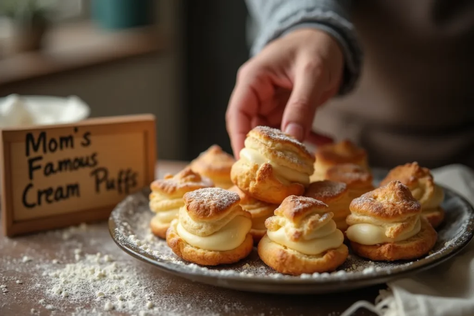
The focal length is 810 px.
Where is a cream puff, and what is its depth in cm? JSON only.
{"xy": [389, 225], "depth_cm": 56.9}
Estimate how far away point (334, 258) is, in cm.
54.7
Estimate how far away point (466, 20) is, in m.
0.830
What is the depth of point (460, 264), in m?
0.569
